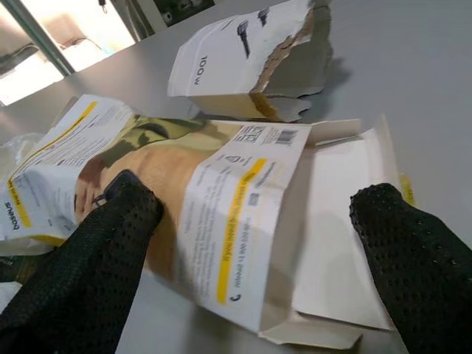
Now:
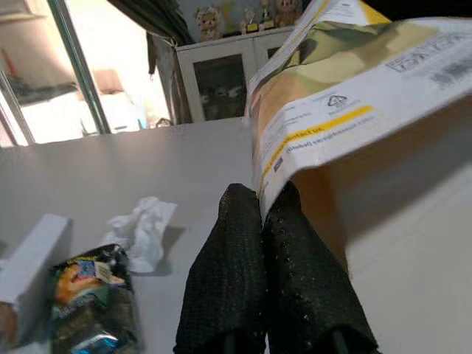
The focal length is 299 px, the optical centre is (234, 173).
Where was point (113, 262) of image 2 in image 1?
hidden
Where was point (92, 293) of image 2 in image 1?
hidden
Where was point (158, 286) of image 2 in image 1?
hidden
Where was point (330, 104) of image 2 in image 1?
moved
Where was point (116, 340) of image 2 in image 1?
hidden
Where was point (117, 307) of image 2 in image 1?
hidden
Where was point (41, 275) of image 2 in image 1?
out of view
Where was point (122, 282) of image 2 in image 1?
hidden
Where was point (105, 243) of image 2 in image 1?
hidden
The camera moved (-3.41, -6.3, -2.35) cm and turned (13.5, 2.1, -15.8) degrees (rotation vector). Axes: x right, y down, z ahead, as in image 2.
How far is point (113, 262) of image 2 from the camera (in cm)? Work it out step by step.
In image 1: hidden, so can't triangulate
Estimated depth ≈ 26.3 cm
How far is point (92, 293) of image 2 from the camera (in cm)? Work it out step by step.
In image 1: hidden, so can't triangulate
Estimated depth ≈ 22.2 cm
